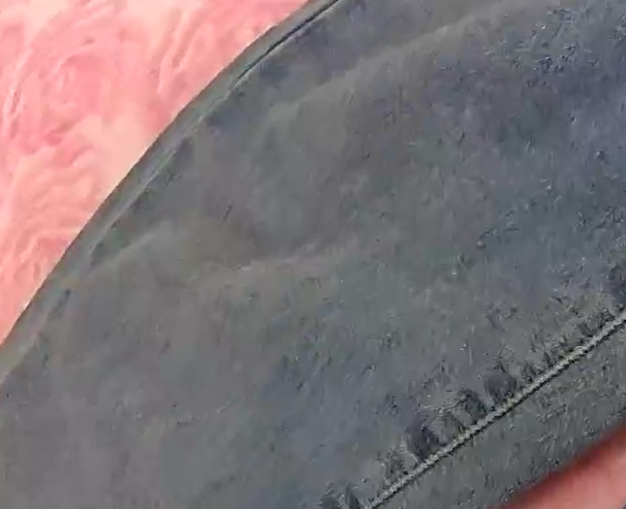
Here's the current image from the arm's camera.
- the pink rose-patterned bedspread near column 22, row 81 vs the surface at column 341, row 194 nearer: The surface at column 341, row 194
- the surface at column 466, row 480 observed depth: 19.4 cm
- range to the surface at column 6, row 452: 31.3 cm
- real distance the pink rose-patterned bedspread near column 22, row 81 to the surface at column 341, row 194: 30.8 cm
- the surface at column 157, row 489 z distance from camera: 25.2 cm
- depth of the surface at column 422, row 54: 26.3 cm
